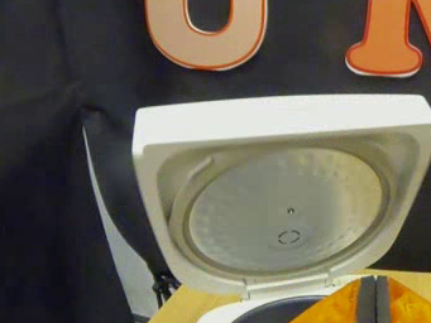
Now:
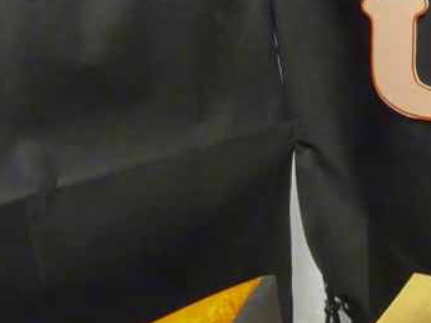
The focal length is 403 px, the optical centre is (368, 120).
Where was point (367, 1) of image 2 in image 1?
out of view
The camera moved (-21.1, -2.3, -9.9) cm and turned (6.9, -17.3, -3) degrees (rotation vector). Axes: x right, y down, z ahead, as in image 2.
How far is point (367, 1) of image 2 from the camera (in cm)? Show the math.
Same point in image 1: out of view, so can't triangulate
Estimated depth: about 87.6 cm
